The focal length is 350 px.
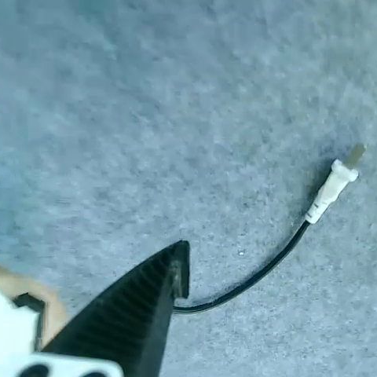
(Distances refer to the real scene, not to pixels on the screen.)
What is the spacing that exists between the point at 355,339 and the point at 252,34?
8.78 inches

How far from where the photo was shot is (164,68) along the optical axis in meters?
0.187

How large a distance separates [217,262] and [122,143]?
9.3 cm

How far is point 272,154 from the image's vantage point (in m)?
0.207

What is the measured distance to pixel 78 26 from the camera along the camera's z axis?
0.581 ft

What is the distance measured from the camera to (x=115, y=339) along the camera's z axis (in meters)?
0.086

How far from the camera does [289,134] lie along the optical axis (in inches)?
8.07

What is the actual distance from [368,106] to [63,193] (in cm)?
18.4

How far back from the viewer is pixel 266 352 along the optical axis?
0.248 metres

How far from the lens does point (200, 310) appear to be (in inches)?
8.98

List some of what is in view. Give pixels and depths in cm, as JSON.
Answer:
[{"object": "loose plug", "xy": [334, 182], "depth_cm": 20.4}]

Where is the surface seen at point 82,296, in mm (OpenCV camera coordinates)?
(-63, 64, 216)

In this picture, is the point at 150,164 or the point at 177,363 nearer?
the point at 150,164

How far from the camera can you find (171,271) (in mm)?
112

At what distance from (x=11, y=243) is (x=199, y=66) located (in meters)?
0.140

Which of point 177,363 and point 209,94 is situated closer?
point 209,94

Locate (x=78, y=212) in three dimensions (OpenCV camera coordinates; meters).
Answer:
(-0.061, 0.013, 0.202)
